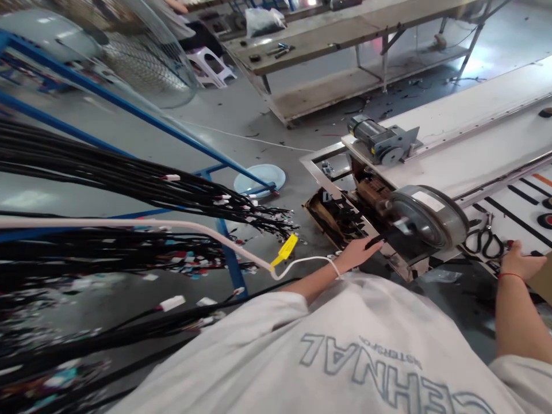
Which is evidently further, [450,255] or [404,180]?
[404,180]

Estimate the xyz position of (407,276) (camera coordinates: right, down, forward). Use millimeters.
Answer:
(328, 252, 400)

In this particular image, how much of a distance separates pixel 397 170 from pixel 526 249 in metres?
0.487

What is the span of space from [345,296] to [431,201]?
0.285m

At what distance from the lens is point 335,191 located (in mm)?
617

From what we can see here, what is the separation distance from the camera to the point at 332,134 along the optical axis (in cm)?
187.6

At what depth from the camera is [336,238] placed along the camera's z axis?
96.6 cm

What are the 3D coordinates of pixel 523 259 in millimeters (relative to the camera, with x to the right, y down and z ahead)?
(550, 172, 235)

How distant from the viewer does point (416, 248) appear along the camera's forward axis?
0.804 m

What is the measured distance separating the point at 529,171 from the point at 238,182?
7.079 feet

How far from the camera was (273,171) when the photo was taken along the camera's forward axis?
196.5 cm

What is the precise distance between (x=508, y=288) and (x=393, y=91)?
258.0 centimetres

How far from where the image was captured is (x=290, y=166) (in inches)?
74.72

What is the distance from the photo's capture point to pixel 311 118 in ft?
6.629

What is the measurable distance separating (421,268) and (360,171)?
596 millimetres

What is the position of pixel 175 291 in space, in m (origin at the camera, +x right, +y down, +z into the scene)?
(-0.755, 0.939, 2.068)

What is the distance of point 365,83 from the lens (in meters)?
1.736

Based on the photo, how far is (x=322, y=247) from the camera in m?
1.366

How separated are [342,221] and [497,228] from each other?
782mm

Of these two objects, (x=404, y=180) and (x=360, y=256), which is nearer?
(x=360, y=256)
